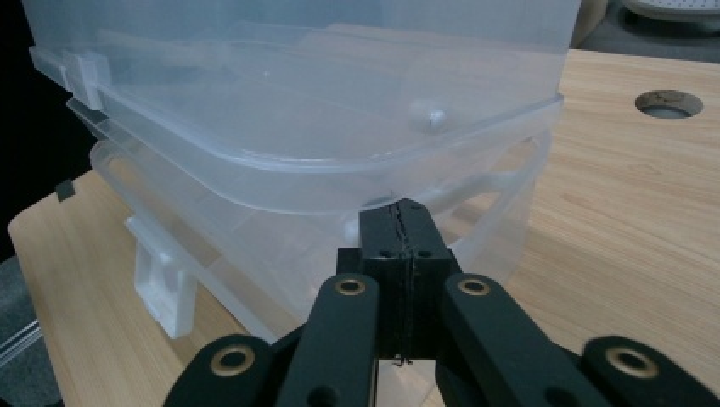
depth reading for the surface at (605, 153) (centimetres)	31.4
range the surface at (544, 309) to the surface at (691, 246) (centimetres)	10.8
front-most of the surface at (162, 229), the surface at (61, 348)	surface at (162, 229)
